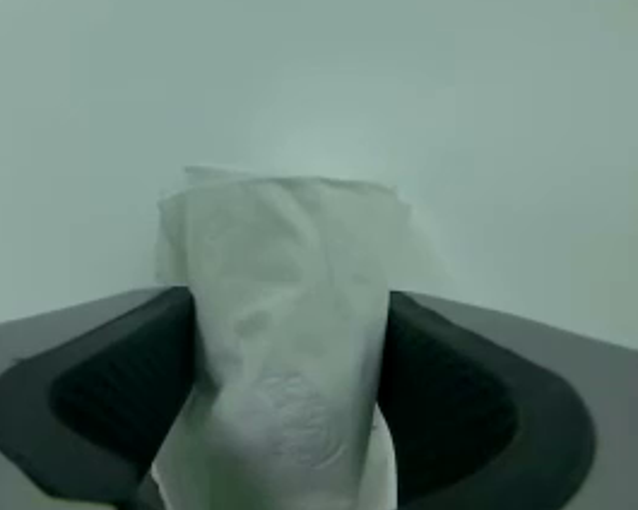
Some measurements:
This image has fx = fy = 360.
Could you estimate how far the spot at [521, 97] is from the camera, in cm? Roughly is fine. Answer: 14 cm
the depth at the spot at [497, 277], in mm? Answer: 152 mm
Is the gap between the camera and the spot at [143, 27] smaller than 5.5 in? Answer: nope
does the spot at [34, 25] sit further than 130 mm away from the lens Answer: yep
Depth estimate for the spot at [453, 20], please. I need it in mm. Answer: 138 mm
